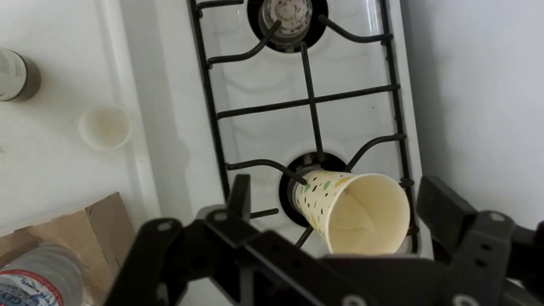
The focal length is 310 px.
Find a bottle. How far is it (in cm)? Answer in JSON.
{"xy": [19, 72], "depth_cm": 26.9}
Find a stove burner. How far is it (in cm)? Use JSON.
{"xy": [307, 160], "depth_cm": 40.3}
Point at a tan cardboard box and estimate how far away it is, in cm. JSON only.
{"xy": [93, 230], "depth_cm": 23.8}
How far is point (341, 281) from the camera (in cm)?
7.5
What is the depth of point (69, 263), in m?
0.239
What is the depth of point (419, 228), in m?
0.401
